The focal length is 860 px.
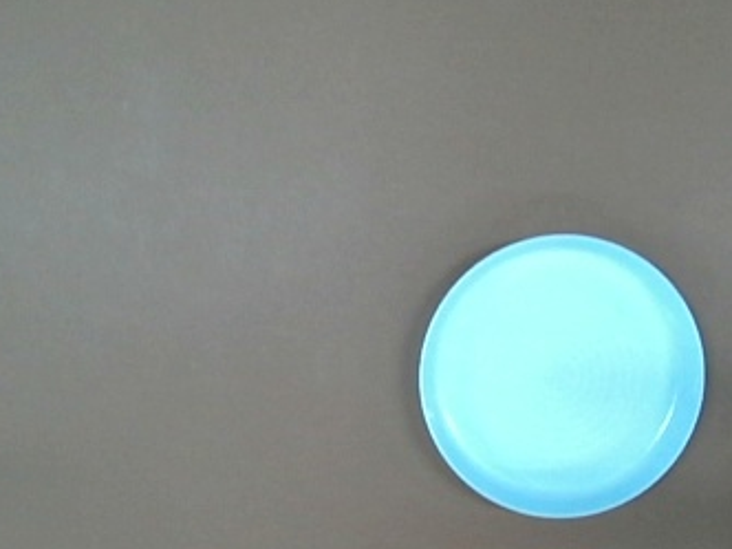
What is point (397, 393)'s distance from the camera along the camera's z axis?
577 millimetres

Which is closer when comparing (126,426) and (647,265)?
(647,265)

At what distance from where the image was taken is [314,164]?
585mm

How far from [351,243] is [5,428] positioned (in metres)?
0.273

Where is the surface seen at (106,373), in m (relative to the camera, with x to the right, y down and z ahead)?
(-0.176, 0.069, 0.599)

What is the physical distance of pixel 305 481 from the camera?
58.3cm

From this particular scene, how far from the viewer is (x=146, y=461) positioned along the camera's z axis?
595 millimetres

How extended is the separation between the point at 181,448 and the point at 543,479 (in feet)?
0.816

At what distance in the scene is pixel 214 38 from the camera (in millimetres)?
593

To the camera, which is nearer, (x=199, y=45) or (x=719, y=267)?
(x=719, y=267)

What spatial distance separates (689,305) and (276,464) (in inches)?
11.81

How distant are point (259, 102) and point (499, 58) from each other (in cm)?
16.0

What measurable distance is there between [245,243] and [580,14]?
0.871 ft

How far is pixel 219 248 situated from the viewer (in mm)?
591

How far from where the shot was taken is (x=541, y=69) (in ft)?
1.866

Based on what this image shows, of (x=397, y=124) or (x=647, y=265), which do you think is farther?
(x=397, y=124)

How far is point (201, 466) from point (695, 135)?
0.399m

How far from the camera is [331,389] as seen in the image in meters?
0.581

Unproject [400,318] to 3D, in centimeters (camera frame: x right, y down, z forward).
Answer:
(2.3, 3.0, 57.7)

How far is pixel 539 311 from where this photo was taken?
1.831 ft

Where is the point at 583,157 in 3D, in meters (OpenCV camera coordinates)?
(0.143, -0.076, 0.565)
